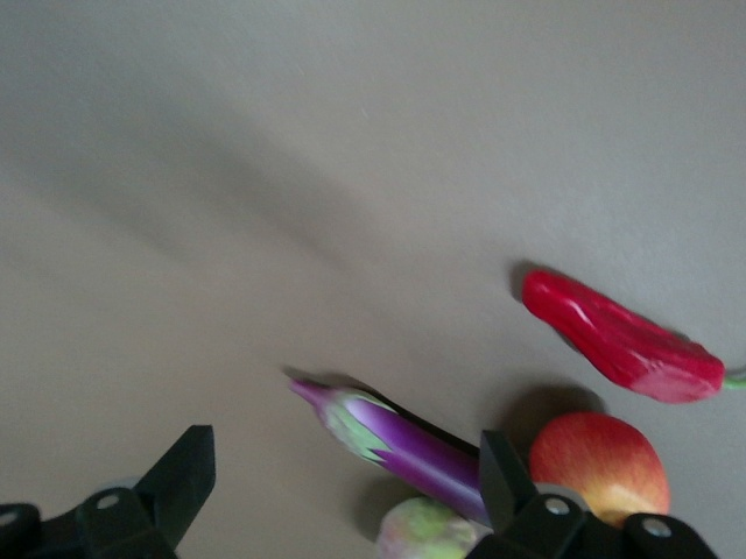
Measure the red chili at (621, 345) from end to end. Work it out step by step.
True size ~ 13.1 cm
Edge pixels: (522, 294), (715, 393)
Size in the image = sqrt((715 - 522)**2 + (393 - 294)**2) = 217 px
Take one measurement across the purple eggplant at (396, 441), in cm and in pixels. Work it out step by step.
True size ~ 3.3 cm
Edge pixels: (382, 466), (409, 421)
Size in the image = sqrt((409 - 382)**2 + (466 - 421)**2) = 52 px
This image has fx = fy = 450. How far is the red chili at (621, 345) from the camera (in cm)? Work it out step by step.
Depth = focal length * true size / size in the image = 450 * 13.1 / 217 = 27.2 cm
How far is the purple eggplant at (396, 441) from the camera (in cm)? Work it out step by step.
Depth = focal length * true size / size in the image = 450 * 3.3 / 52 = 28.6 cm
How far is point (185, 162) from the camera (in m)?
0.268
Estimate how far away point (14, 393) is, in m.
0.325
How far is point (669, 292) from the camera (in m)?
0.285
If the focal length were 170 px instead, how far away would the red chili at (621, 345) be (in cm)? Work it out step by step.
Depth = focal length * true size / size in the image = 170 * 13.1 / 217 = 10.3 cm
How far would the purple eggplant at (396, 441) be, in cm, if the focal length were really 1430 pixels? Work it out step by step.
Depth = focal length * true size / size in the image = 1430 * 3.3 / 52 = 90.8 cm
